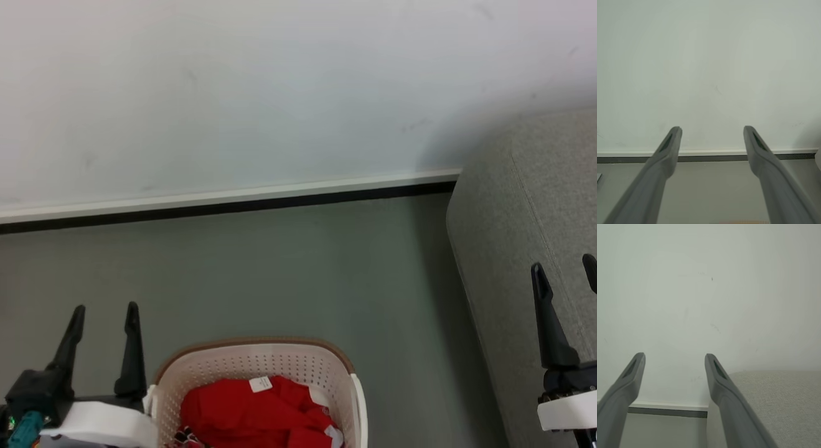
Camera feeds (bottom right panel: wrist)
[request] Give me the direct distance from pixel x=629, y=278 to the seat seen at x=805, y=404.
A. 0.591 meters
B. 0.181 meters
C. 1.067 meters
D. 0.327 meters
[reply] A. 0.591 meters
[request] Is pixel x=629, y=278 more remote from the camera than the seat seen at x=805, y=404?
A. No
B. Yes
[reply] B. Yes
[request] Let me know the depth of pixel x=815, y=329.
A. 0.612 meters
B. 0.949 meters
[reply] A. 0.612 meters
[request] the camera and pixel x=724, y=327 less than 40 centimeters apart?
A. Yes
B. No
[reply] B. No
